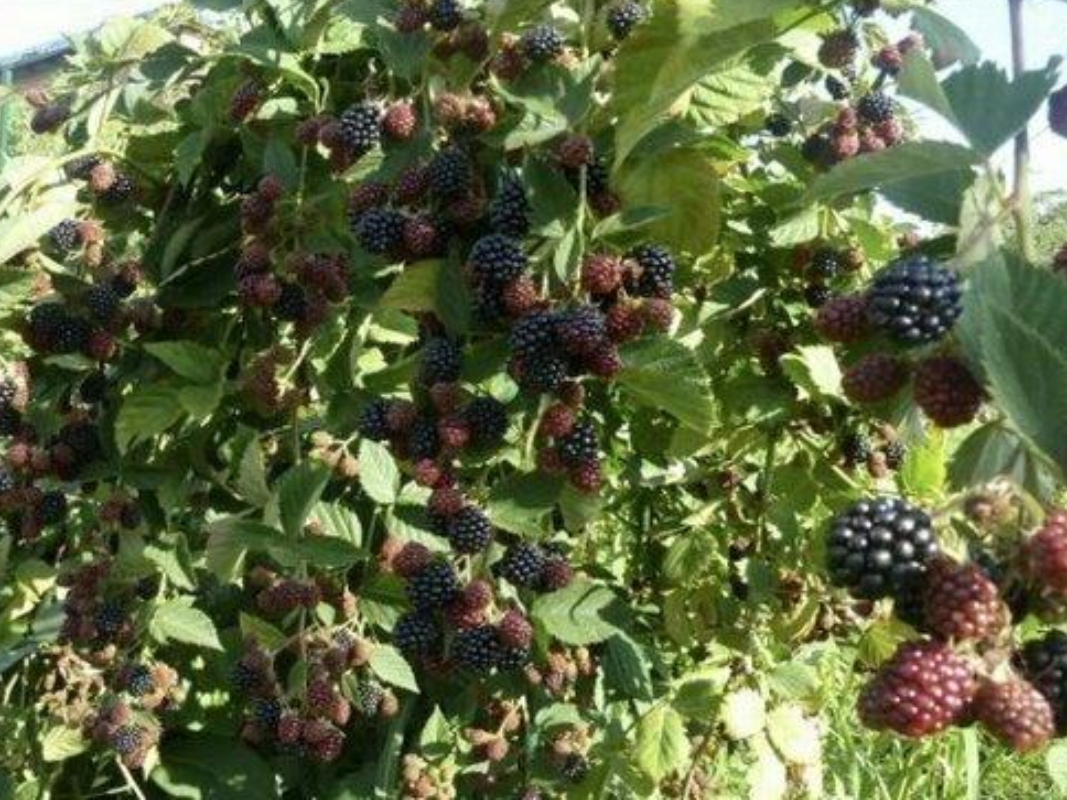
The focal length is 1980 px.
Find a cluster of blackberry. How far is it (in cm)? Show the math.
Pixel: (314, 699)
Edges: (245, 708), (391, 690)
Apparent span = √((391 - 245)² + (708 - 690)²) = 147 px
Physical span ≈ 10.5 cm
Distance from the camera = focal length × physical span / apparent span = 1980 × 10.5 / 147 = 141.4 cm
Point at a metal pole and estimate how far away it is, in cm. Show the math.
Pixel: (3, 122)
Edges: (1, 170), (7, 69)
Apparent span = √((7 - 1)² + (170 - 69)²) = 101 px
Physical span ≈ 17.6 cm
Distance from the camera = focal length × physical span / apparent span = 1980 × 17.6 / 101 = 345.0 cm
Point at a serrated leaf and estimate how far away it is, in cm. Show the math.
Pixel: (891, 168)
Edges: (805, 192), (975, 153)
Apparent span = √((975 - 805)² + (192 - 153)²) = 174 px
Physical span ≈ 8.4 cm
Distance from the camera = focal length × physical span / apparent span = 1980 × 8.4 / 174 = 95.6 cm
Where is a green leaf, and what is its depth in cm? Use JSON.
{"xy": [691, 45], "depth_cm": 103.6}
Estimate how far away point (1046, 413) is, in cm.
84.5
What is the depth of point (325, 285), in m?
1.40
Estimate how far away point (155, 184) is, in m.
1.62
